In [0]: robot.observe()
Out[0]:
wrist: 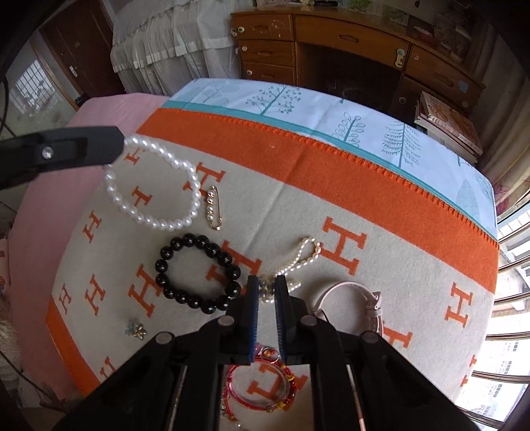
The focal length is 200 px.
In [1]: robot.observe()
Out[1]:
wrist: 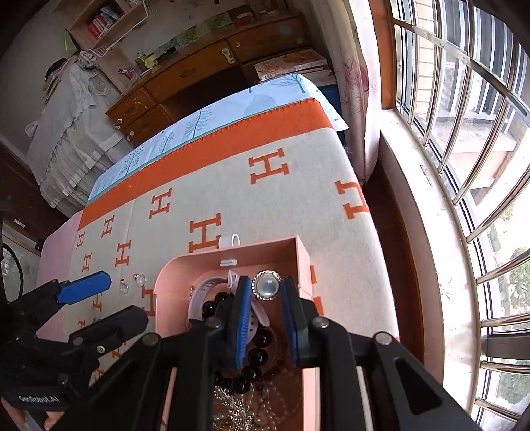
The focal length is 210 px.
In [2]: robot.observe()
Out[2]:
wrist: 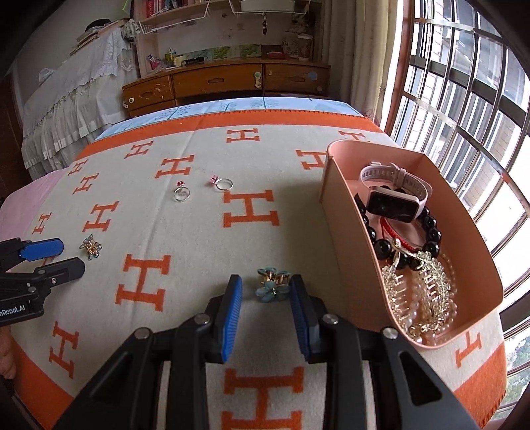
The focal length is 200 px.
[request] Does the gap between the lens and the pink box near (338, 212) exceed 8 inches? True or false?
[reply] False
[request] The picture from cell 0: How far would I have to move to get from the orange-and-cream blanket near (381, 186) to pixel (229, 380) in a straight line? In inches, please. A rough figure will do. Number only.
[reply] 10
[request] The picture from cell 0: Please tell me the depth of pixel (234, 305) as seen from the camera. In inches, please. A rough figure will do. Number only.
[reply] 4
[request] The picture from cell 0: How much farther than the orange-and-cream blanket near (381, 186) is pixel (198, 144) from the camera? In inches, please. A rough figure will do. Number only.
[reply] 2
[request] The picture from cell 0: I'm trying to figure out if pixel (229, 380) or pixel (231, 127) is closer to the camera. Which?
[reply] pixel (229, 380)
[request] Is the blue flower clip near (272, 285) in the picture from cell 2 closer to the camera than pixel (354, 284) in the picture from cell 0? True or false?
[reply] True
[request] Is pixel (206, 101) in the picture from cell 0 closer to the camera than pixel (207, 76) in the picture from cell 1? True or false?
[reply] True
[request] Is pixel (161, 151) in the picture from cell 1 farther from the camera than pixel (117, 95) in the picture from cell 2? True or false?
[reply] False
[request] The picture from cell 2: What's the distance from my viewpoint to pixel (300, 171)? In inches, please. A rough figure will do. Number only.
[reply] 8
